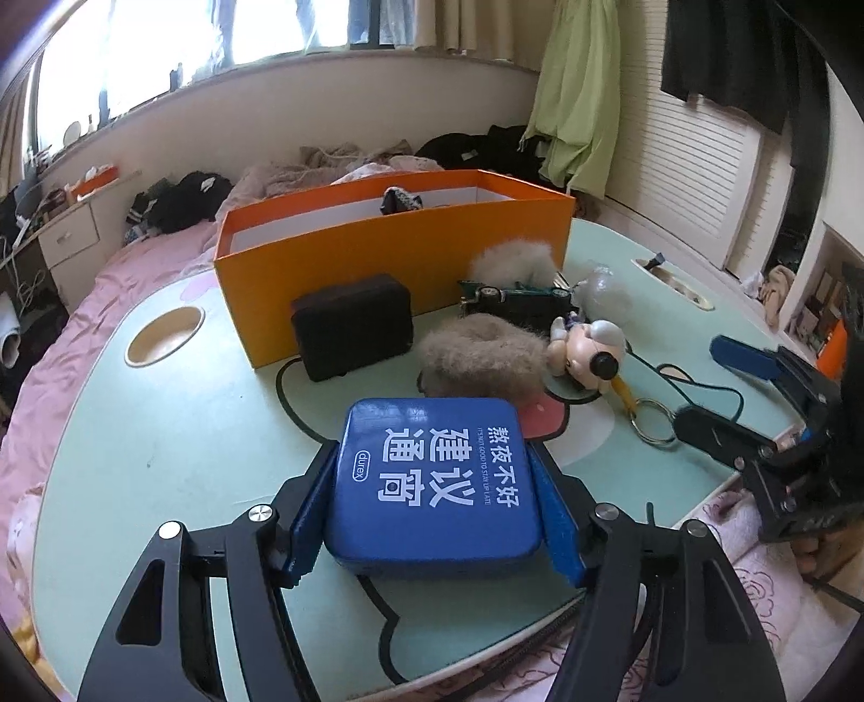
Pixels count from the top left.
Could you tell me whether the black case would fit into a gap 130 mm wide? Answer: Yep
camera to the orange box near (286, 247) distance pls
A rough figure will do. Use a full sentence. Answer: The orange box near (286, 247) lies at roughly 133 mm from the camera.
